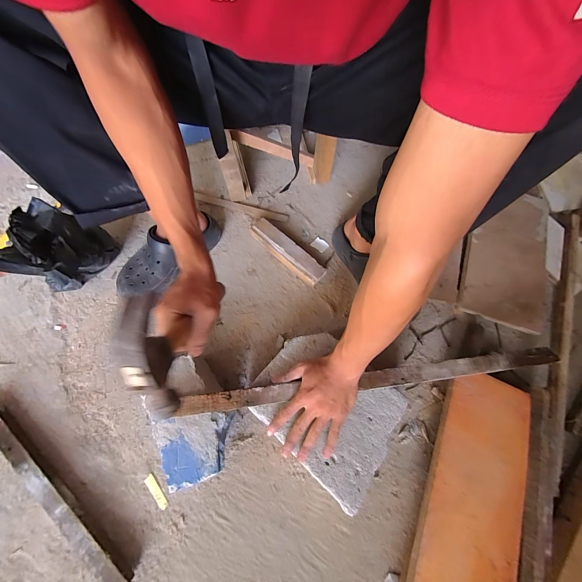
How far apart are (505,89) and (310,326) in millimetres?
482

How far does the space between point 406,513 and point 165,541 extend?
16.13 inches

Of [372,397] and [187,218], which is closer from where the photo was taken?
[187,218]

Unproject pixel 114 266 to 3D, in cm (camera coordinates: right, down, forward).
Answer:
(-42.7, -5.9, 63.1)

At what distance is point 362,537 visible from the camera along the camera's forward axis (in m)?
0.44

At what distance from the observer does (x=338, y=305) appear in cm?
59.8

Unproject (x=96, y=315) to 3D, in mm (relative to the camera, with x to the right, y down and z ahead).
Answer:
(-435, 56, 580)

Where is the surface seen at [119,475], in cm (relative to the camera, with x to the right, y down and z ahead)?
(-30.8, 33.1, 46.7)

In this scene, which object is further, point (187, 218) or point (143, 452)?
point (143, 452)

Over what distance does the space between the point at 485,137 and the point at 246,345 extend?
504 millimetres

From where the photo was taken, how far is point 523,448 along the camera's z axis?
45.1 cm

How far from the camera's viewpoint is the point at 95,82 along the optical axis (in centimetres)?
27.8

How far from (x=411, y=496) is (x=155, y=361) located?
0.50m

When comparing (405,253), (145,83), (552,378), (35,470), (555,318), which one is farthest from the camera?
(555,318)

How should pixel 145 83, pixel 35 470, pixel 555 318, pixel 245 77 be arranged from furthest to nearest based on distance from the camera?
1. pixel 555 318
2. pixel 35 470
3. pixel 245 77
4. pixel 145 83

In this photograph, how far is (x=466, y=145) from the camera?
0.17 metres

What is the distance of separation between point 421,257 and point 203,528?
54.6cm

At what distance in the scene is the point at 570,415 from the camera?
1.652 ft

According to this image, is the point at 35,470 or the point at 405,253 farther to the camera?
the point at 35,470

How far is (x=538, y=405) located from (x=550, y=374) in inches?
4.48

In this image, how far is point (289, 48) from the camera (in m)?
0.25

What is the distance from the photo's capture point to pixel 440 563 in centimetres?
38.6

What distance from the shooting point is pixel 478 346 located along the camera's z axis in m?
0.54
